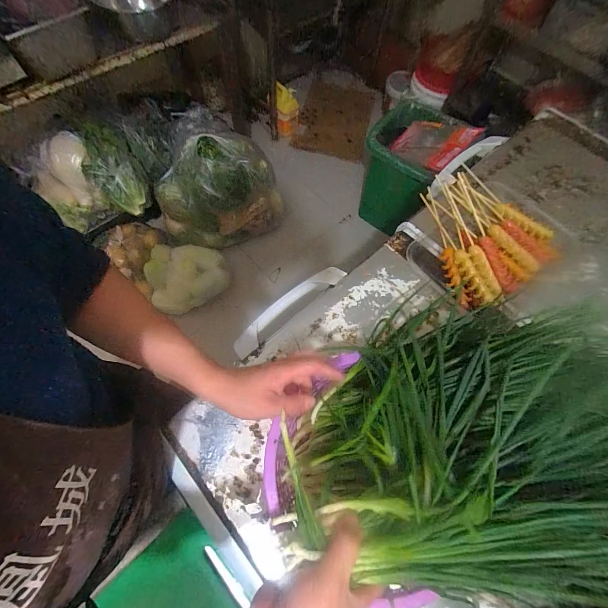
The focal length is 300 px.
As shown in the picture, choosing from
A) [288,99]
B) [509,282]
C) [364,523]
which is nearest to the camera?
[364,523]

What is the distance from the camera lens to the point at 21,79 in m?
1.01

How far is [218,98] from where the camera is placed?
87.69 inches

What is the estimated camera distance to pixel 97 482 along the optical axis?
0.29 meters

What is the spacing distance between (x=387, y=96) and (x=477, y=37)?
681 mm

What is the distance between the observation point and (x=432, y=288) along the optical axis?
2.282 ft

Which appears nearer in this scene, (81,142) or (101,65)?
(101,65)

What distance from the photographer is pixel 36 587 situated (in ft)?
0.77

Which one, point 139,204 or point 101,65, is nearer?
point 101,65

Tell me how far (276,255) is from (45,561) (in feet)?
7.29

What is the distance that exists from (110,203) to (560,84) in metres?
2.17

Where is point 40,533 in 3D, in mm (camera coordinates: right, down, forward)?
(-198, 173, 229)

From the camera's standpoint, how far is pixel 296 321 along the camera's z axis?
67.9cm

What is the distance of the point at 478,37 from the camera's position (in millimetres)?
1340

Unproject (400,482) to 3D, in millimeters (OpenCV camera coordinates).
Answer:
(105, 194, 330)

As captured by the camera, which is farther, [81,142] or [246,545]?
[81,142]

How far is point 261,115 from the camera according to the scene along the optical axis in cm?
230.9

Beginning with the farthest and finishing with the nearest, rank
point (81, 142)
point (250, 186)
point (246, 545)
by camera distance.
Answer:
point (250, 186) → point (81, 142) → point (246, 545)

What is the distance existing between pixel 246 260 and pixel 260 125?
1.26 m

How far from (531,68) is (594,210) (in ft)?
3.17

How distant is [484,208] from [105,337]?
0.82 metres

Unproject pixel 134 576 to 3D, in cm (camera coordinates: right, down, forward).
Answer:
(-29.3, 47.1, 52.5)

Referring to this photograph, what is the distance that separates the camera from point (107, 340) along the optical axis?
0.38 metres
